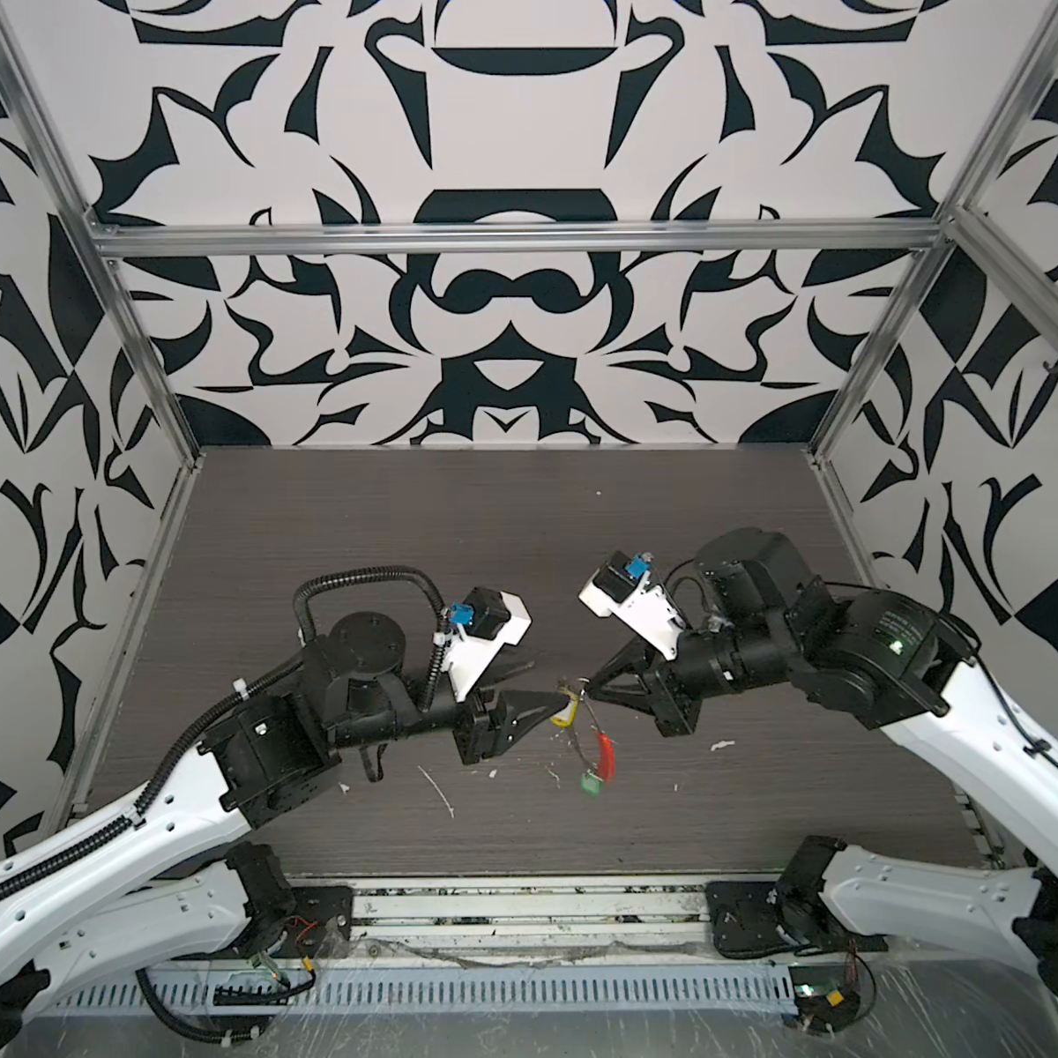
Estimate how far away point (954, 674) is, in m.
0.429
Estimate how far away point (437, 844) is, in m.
0.808
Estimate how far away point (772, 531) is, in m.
0.480
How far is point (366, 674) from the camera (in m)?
0.467
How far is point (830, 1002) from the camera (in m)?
0.708
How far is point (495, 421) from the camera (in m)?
1.232
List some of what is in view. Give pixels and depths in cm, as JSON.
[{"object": "white cable duct", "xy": [708, 980], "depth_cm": 71.7}, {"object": "aluminium base rail", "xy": [398, 923], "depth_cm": 76.2}, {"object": "black corrugated cable", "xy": [145, 986], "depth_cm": 71.0}, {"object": "small electronics board", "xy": [822, 1009], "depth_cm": 70.9}]
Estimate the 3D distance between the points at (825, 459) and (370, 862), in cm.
105.9
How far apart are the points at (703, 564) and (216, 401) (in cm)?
99.2
